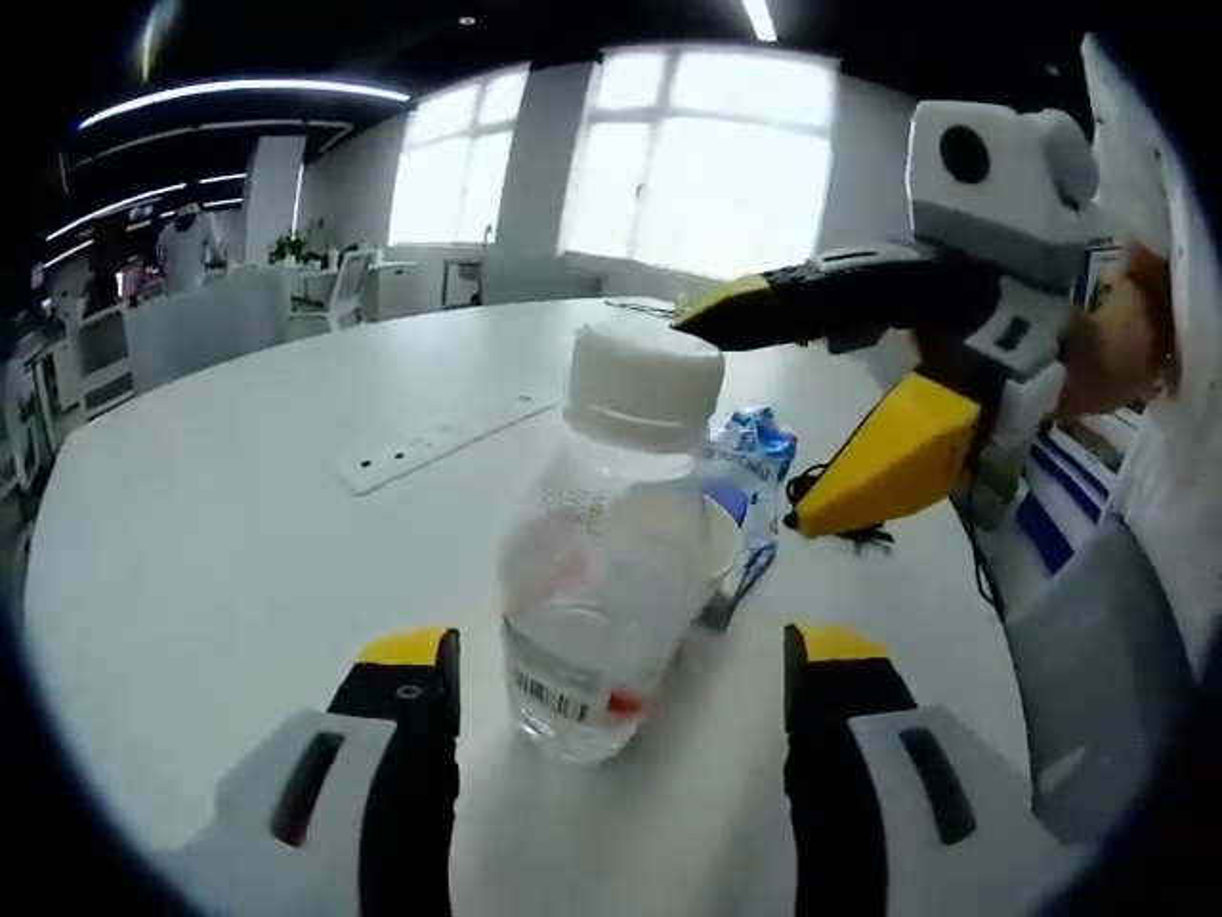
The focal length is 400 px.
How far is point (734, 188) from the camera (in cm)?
203.7
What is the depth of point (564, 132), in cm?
225.3
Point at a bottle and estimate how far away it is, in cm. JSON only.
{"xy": [604, 553], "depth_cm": 8.4}
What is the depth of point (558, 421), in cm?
45.8
